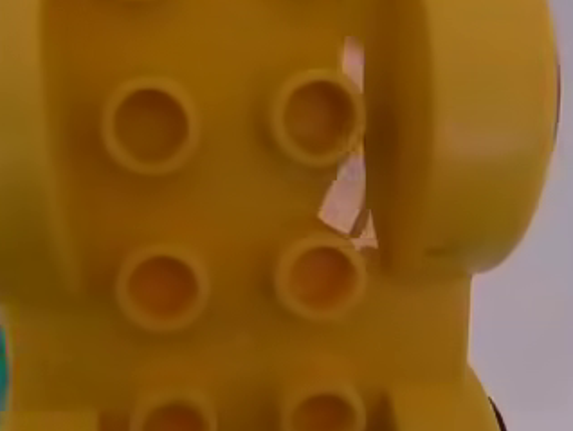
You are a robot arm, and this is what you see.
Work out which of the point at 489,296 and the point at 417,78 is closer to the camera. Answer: Measured from the camera, the closer of the point at 489,296 and the point at 417,78 is the point at 417,78.
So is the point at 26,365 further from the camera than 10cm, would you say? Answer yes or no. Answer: no
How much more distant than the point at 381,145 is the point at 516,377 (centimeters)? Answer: Subtracting the depth of the point at 381,145 from that of the point at 516,377 gives 16.8cm.
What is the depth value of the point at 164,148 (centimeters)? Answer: The picture puts the point at 164,148 at a depth of 6.8cm.
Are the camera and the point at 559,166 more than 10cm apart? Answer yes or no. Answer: yes
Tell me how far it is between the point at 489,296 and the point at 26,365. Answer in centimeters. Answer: The direct distance between the point at 489,296 and the point at 26,365 works out to 19.4cm.
